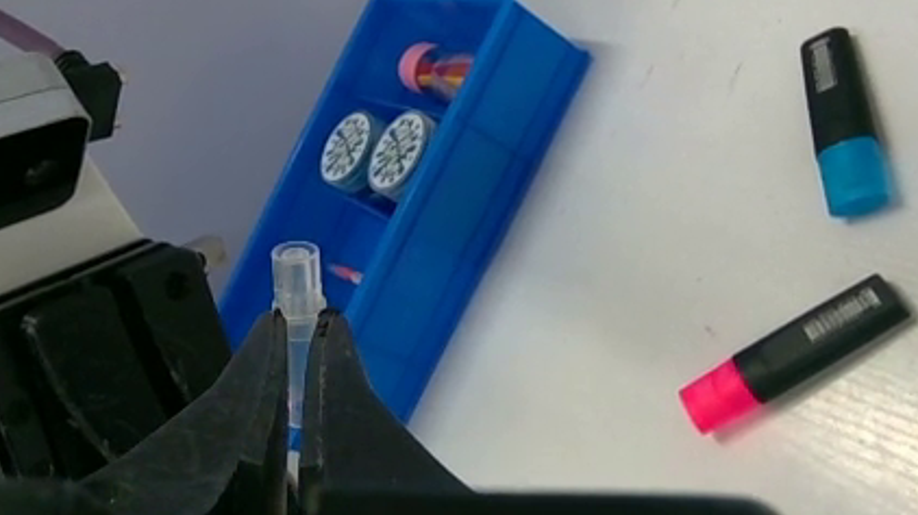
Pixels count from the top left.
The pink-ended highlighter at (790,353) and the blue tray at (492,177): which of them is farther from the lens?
the blue tray
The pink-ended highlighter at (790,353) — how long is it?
about 10.4 cm
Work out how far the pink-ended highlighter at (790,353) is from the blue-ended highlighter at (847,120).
about 11.6 cm
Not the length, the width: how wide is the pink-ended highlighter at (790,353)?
about 2.7 cm
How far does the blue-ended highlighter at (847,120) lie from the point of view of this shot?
about 40.2 cm
